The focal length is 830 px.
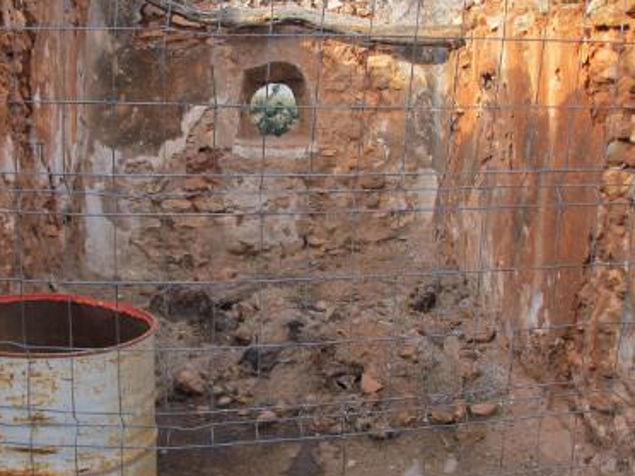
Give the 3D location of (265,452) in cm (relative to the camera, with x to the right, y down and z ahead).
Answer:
(-25, 103, 391)

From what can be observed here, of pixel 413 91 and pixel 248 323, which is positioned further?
pixel 413 91

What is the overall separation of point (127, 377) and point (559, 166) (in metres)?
2.30

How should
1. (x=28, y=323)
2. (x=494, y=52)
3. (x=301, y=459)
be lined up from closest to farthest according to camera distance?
(x=28, y=323)
(x=301, y=459)
(x=494, y=52)

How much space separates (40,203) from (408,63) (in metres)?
3.36

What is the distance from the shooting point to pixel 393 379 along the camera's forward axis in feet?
14.6

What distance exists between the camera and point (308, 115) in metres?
7.48

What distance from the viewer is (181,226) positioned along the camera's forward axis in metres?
6.57

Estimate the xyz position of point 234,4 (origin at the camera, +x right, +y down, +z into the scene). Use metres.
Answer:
(-0.67, -1.87, 6.71)

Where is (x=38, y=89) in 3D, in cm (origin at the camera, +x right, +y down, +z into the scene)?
(-164, -87, 482)

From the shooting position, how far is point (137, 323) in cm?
261

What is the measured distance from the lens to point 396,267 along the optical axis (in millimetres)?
6748

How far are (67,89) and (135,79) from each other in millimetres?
913

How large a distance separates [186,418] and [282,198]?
2.98 m

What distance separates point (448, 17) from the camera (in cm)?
735

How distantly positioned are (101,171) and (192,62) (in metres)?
1.11

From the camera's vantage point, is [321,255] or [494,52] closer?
[494,52]

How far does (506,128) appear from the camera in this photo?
16.1 ft

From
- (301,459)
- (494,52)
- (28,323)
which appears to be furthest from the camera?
(494,52)

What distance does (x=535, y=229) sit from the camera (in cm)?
412

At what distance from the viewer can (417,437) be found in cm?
398

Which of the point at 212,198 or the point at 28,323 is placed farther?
the point at 212,198

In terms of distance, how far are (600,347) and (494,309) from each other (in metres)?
1.71
